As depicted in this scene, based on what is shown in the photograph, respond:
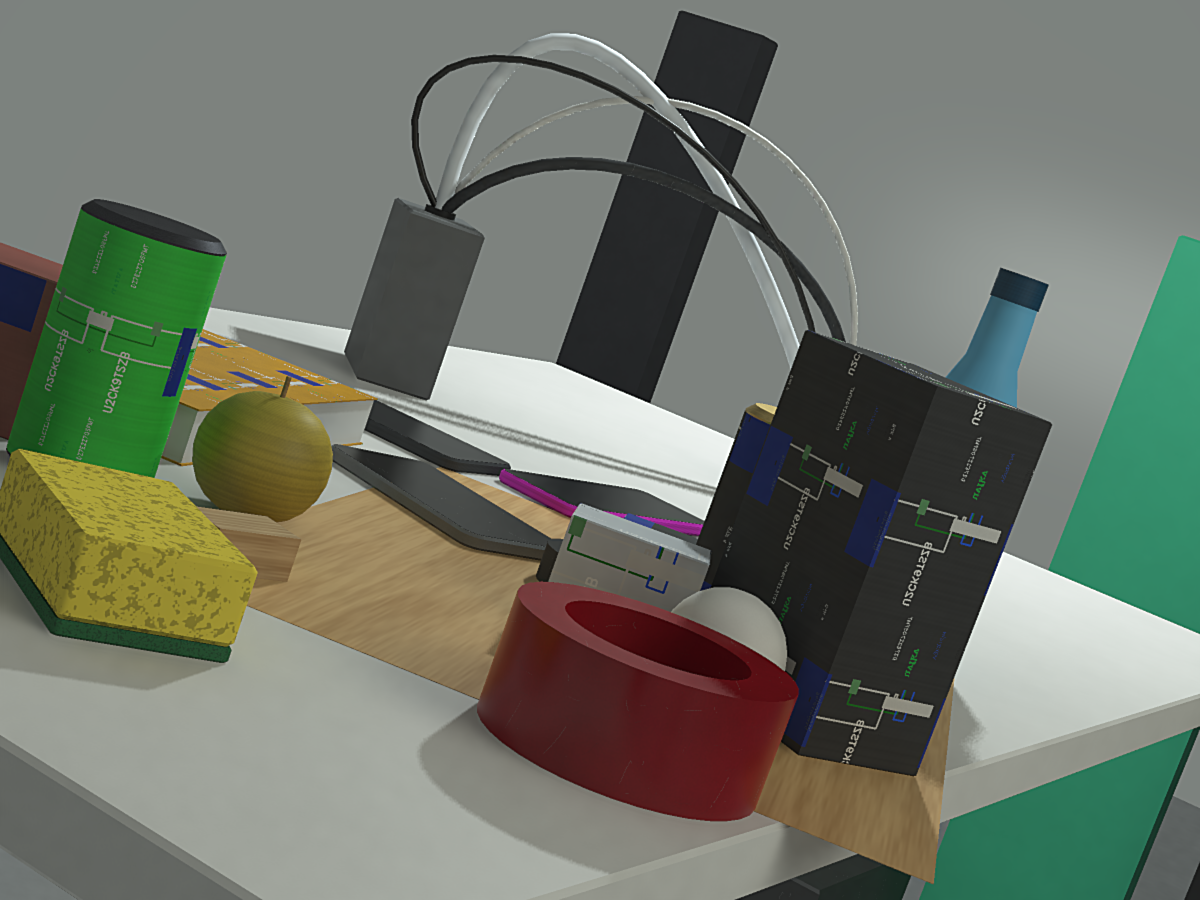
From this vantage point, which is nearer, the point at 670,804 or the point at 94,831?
the point at 94,831

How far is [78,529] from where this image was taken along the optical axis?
2.213 feet

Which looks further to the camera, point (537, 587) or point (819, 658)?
point (819, 658)

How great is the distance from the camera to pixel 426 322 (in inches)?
58.12

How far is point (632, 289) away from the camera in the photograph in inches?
152.71

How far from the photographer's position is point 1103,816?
2992mm

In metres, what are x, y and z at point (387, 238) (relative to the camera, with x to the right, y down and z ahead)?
(-0.164, -0.164, 1.535)

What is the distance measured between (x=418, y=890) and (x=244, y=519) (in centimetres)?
30.7

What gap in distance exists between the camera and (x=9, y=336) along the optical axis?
91.3 cm

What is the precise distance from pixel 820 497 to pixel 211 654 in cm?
30.2

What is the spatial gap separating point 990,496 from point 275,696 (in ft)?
1.109

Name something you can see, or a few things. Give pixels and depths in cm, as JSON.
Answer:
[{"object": "phone", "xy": [430, 442], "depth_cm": 126.3}, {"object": "can", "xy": [118, 339], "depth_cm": 85.5}]

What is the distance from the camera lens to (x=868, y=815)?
0.804m

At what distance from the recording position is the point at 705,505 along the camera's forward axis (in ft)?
4.802

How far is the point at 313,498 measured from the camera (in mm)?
921

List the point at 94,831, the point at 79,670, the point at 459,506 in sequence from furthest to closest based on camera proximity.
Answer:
the point at 459,506, the point at 79,670, the point at 94,831

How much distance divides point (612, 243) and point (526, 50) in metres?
2.376

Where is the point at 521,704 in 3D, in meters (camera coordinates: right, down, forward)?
(-0.029, 0.093, 0.725)
